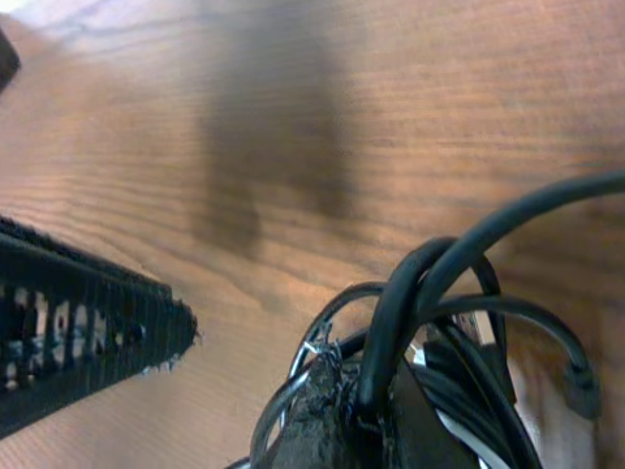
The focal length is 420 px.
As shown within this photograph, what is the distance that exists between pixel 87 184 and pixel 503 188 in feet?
1.152

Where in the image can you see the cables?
(457, 293)

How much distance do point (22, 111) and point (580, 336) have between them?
2.022 ft

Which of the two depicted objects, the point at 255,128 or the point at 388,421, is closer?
the point at 388,421

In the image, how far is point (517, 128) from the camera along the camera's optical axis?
6.63 inches

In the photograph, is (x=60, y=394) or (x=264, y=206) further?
(x=264, y=206)

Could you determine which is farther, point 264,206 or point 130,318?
point 264,206

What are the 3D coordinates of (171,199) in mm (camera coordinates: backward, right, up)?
(-305, -98, 24)

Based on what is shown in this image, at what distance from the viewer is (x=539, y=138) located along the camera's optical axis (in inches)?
6.38

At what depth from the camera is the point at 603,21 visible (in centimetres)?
15.6

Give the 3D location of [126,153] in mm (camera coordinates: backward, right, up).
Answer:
(-357, -150, 66)

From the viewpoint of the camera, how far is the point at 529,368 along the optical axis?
0.147 metres

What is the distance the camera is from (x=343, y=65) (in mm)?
235

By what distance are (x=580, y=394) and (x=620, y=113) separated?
0.336 feet

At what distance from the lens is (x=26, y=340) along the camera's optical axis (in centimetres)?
11.2

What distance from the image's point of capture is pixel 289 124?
25.0cm

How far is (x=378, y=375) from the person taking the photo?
77mm

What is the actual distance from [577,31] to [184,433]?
0.279 meters
